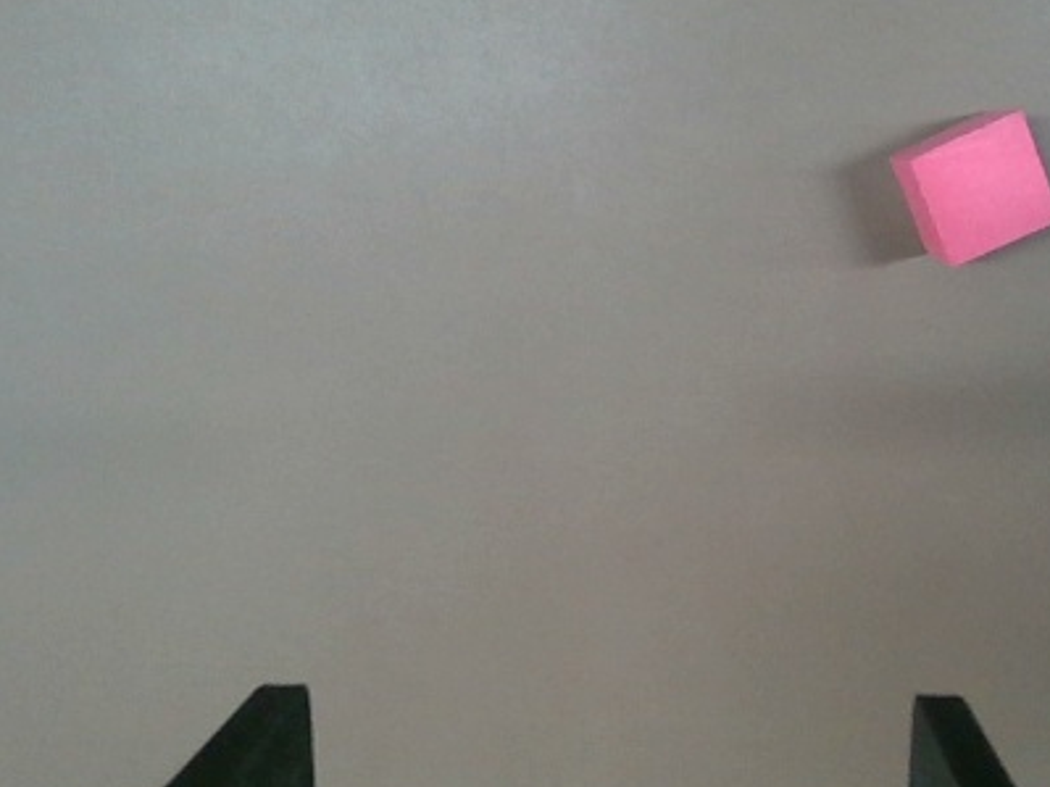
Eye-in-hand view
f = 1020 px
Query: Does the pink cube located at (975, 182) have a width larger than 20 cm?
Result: no
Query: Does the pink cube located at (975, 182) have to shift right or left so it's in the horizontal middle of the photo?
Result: left
